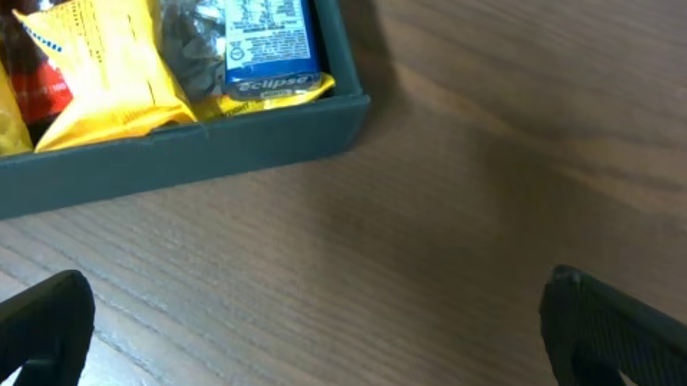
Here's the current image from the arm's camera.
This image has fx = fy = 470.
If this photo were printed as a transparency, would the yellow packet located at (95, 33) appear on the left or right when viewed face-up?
left
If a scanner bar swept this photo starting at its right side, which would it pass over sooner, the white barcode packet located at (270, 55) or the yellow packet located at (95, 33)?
the white barcode packet
